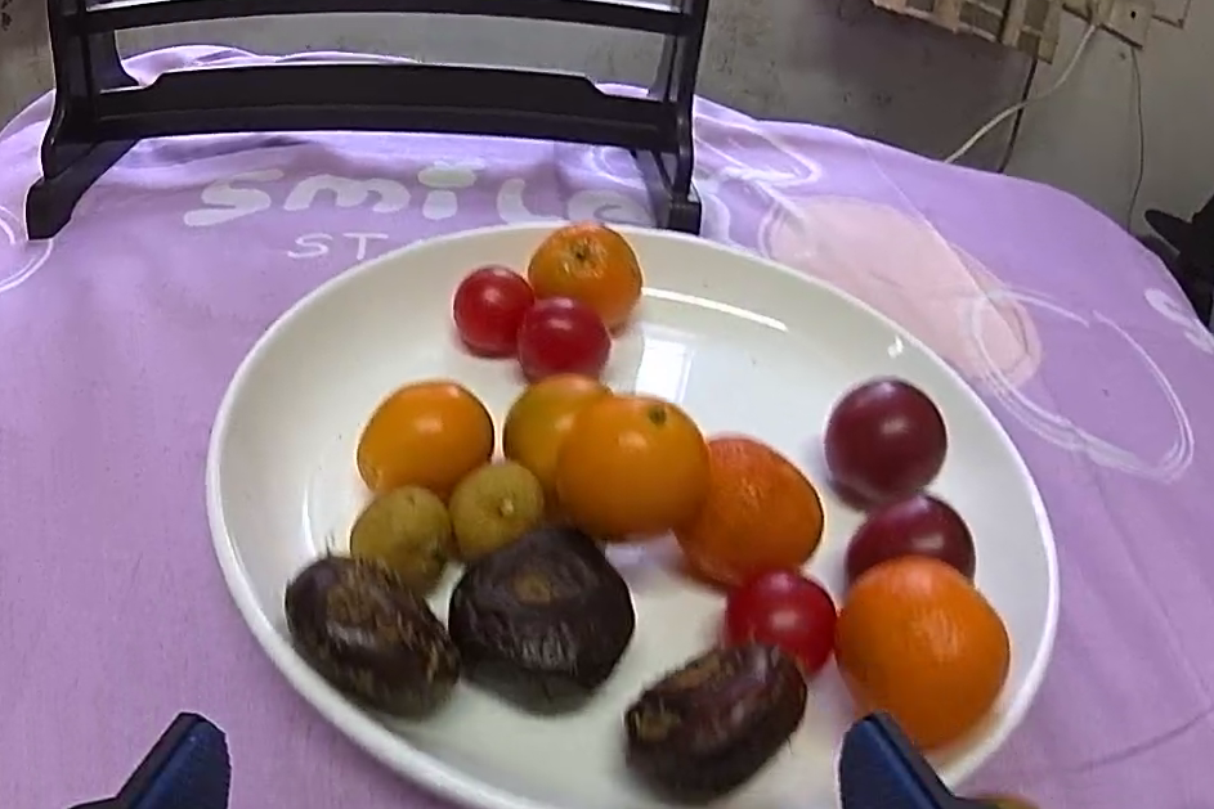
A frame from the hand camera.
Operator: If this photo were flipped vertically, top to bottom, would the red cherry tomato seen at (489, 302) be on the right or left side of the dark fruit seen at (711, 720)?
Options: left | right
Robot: left
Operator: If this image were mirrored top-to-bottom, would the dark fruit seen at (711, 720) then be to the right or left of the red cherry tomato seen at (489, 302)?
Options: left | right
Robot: right
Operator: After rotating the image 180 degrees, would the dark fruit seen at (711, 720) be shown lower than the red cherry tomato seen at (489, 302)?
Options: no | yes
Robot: no
